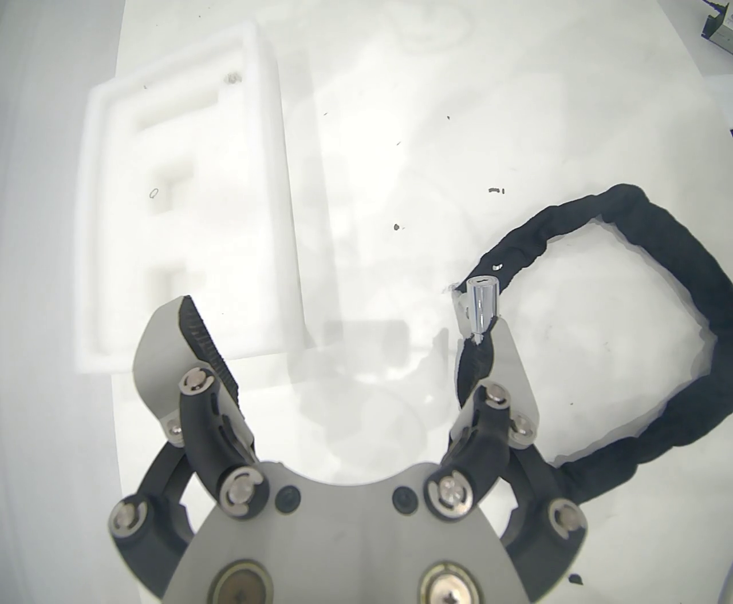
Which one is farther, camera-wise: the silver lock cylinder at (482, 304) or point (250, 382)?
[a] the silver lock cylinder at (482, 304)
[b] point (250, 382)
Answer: b
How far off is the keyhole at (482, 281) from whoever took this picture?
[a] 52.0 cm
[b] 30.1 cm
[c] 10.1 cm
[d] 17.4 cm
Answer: d
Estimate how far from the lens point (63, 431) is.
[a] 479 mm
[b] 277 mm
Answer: b
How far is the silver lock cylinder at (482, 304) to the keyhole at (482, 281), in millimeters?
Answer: 15 mm
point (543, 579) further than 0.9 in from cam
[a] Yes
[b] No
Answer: a
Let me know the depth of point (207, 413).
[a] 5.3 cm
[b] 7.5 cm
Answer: b
